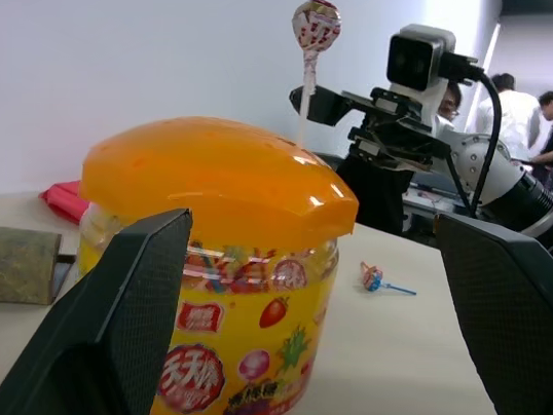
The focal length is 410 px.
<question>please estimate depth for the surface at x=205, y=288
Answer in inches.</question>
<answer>6 inches</answer>
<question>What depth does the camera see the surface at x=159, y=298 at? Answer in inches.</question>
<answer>3 inches</answer>
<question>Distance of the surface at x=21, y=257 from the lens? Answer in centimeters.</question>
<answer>35 centimeters</answer>
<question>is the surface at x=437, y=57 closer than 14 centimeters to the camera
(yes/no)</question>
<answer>No</answer>
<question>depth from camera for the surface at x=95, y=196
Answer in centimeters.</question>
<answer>16 centimeters</answer>
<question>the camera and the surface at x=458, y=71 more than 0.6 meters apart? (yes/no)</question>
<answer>No</answer>
